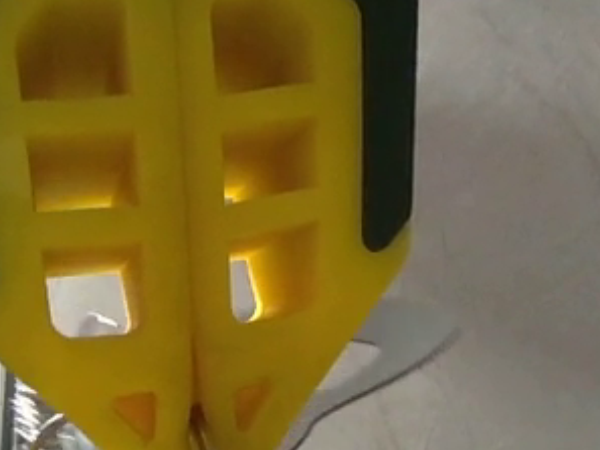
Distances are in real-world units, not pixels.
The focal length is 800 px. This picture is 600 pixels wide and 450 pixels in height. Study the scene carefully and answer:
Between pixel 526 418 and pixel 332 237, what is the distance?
400 millimetres

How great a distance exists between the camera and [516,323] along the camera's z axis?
1.547ft

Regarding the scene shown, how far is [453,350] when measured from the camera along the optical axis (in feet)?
1.514

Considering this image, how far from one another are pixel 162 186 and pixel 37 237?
0.043 feet

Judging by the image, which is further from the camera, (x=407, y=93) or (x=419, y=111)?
(x=419, y=111)

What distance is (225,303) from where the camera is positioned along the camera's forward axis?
84mm

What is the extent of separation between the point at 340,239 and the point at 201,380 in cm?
2.1

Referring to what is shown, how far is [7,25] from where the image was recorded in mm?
70

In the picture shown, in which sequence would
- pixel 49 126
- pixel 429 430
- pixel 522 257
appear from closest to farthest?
pixel 49 126 → pixel 429 430 → pixel 522 257

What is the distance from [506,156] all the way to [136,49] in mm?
459

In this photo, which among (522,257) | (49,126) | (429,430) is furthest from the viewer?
(522,257)

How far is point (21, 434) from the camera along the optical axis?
412 millimetres

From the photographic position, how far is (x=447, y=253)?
0.482 m

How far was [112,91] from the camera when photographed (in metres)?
0.081

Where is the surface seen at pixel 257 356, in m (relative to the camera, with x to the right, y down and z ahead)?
(-0.005, 0.014, 0.086)

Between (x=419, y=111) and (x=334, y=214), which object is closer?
(x=334, y=214)

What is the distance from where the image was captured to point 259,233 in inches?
3.27

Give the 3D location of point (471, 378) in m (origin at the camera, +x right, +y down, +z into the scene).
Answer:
(0.096, 0.087, 0.457)

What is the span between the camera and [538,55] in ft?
1.771

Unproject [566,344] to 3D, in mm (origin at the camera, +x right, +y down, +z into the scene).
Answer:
(152, 69, 471)

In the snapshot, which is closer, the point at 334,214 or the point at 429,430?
the point at 334,214
